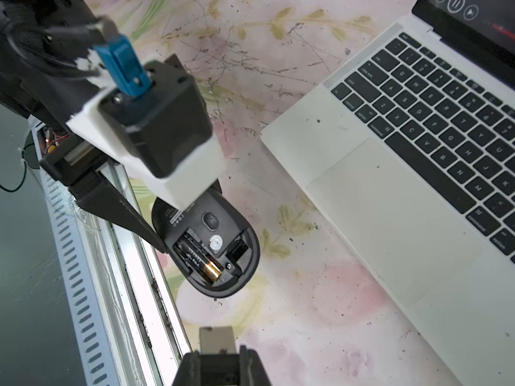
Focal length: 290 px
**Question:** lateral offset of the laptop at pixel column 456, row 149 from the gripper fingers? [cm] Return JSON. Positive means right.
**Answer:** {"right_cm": 22.7}

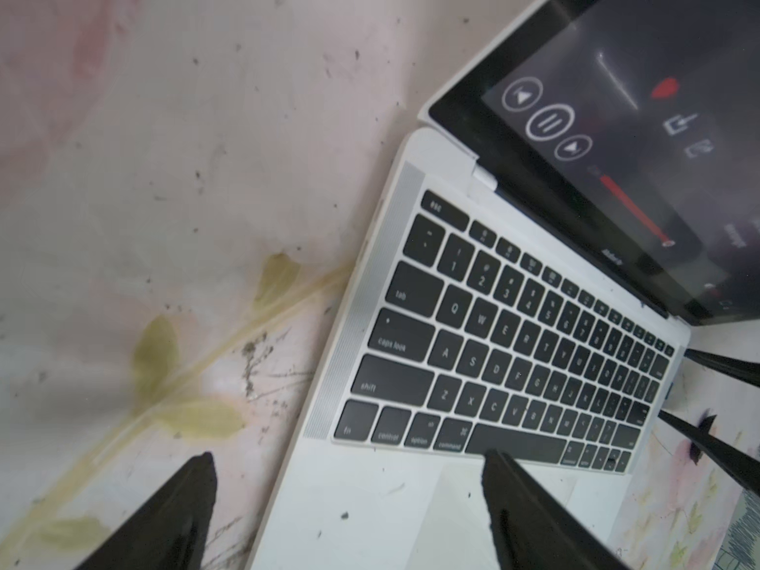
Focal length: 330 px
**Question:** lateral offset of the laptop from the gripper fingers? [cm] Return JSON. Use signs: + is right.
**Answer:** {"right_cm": 11.7}

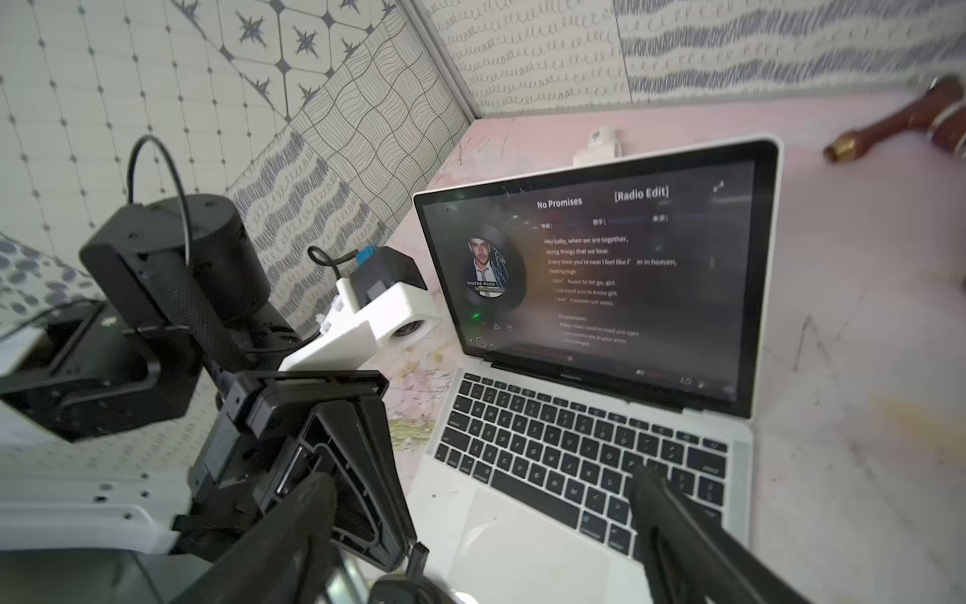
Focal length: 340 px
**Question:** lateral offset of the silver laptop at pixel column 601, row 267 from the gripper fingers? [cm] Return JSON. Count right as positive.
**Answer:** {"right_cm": 10.0}

